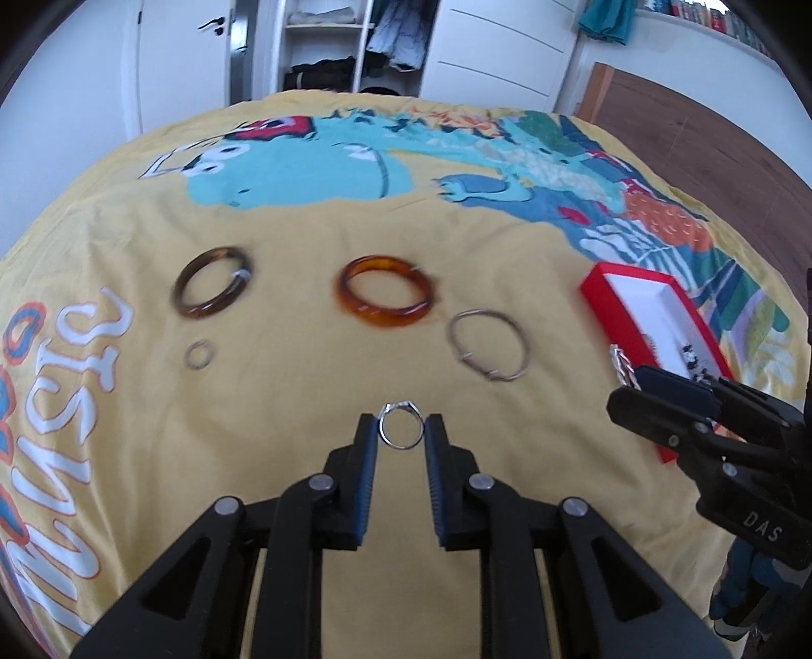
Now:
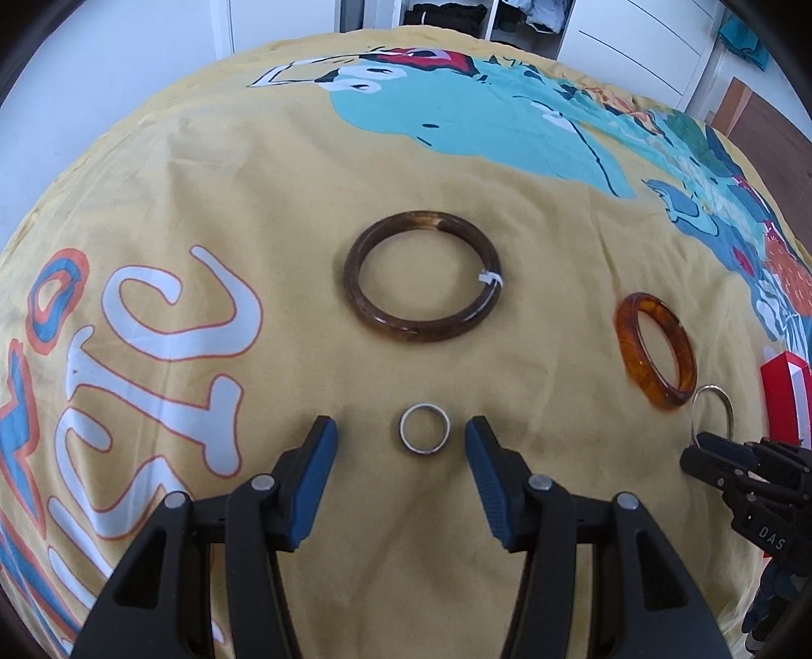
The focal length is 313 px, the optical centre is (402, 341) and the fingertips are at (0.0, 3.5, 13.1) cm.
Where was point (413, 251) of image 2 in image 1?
[209, 271]
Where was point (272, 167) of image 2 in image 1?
[145, 239]
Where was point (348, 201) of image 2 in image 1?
[180, 252]
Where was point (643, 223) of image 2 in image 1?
[404, 209]
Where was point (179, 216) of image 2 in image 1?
[95, 273]
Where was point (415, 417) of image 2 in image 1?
[195, 350]
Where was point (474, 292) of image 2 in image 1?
[230, 283]
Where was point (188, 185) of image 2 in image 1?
[99, 256]
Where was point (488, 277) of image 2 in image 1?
[238, 273]
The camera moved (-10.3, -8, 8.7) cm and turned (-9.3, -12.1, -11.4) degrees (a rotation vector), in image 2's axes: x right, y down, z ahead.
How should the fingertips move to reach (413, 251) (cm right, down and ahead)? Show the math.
In image 1: (209, 271)
Lens distortion: too large to triangulate
Depth by eye ≈ 15.0 cm
Right of the camera ≈ 0.5 cm
Down from the camera ≈ -4.5 cm
Offset = (right, down, depth) - fingertips = (0.5, -4.5, 15.0) - (0.0, 3.5, 13.1) = (0.5, -8.0, 1.9) cm
Would closing now pinch that exact spot? no
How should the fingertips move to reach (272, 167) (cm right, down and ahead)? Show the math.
In image 1: (145, 239)
Lens distortion: too large to triangulate
Depth by eye ≈ 16.9 cm
Right of the camera ≈ -8.5 cm
Down from the camera ≈ -11.5 cm
Offset = (right, down, depth) - fingertips = (-8.5, -11.5, 16.9) - (0.0, 3.5, 13.1) = (-8.5, -15.0, 3.8) cm
Would closing now pinch that exact spot? no
